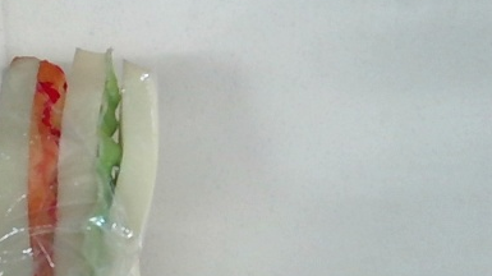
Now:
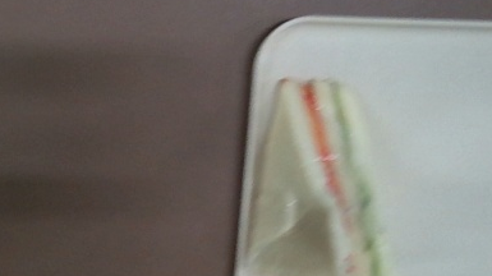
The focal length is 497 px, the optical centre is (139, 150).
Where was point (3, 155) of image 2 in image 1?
out of view
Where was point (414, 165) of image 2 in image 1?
[248, 141]
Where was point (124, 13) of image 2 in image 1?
out of view
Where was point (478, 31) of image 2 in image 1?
out of view
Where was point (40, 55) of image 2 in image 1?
out of view
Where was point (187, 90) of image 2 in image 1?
out of view
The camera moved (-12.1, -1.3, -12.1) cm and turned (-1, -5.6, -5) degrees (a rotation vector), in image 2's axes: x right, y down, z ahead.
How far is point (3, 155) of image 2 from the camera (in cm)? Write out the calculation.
Same point in image 1: out of view, so can't triangulate
Depth ≈ 37.0 cm
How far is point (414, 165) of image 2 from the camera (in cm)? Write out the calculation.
Same point in image 1: (248, 141)
Lens distortion: small
Without the rotation = (248, 141) rotated by (1, 5.6, 5) degrees = (301, 144)
Disparity in x = 301 - 414 = -113 px
Pixels from centre = 301 - 139 = 162 px
Depth = (focal length * move right - pixels from centre * move ahead) / disparity = (497 * (-12.1) - 162 * (-12.1)) / (-113) = (-6013.7 - (-1960.2)) / (-113) = -4053.5 / (-113) = 35.9 cm
